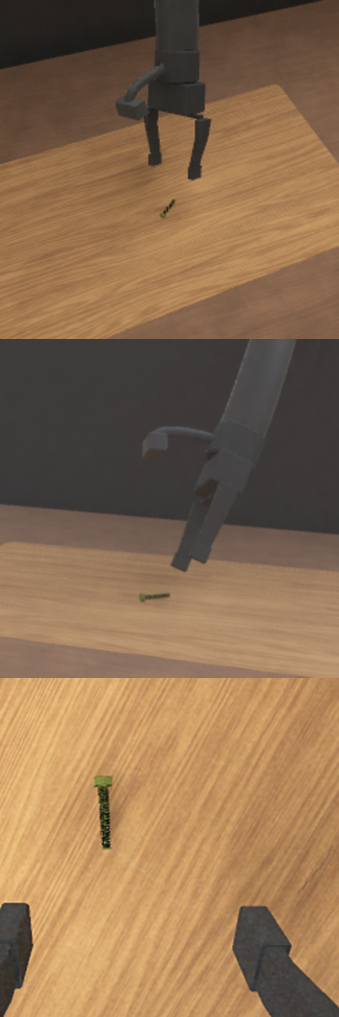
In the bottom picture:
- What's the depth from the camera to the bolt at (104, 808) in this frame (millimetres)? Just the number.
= 171
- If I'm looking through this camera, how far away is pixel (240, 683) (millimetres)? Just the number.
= 162
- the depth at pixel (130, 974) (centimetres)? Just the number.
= 17.7
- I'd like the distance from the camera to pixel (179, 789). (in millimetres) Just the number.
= 169
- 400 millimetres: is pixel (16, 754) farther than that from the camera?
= Nope
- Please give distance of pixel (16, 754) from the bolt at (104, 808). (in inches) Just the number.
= 2.8
